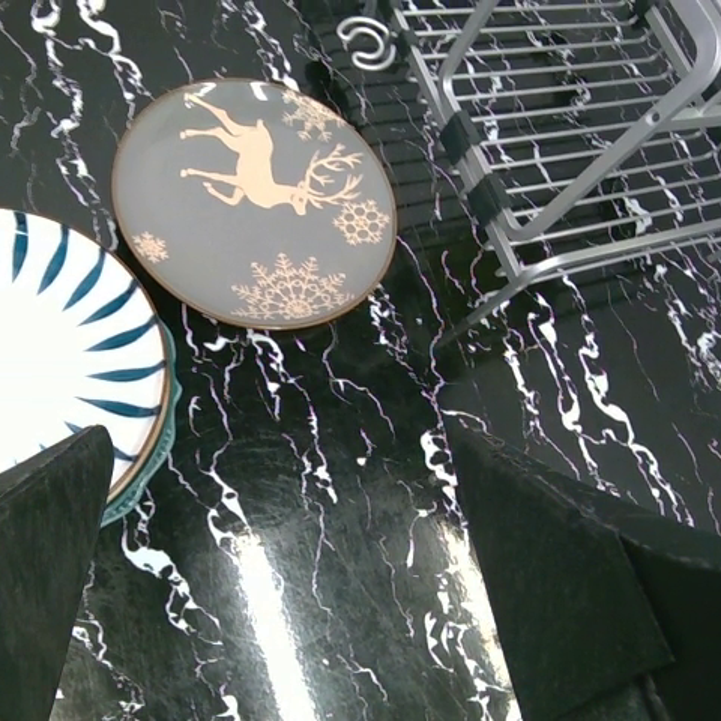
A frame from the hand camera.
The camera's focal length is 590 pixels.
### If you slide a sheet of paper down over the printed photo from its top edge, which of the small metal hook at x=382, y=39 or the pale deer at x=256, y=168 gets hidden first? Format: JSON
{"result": "the small metal hook"}

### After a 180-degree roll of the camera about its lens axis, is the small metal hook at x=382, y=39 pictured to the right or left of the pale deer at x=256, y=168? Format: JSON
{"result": "left"}

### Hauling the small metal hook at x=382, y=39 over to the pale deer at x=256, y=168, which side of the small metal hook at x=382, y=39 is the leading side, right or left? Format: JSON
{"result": "left"}

